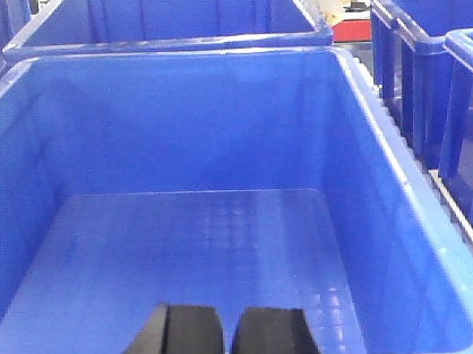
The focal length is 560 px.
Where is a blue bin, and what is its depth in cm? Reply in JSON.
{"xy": [104, 14], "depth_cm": 101.0}
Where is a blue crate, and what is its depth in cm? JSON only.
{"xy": [230, 181], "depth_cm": 61.6}
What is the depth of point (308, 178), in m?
0.609
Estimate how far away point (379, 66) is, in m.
0.858
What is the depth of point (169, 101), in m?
0.574
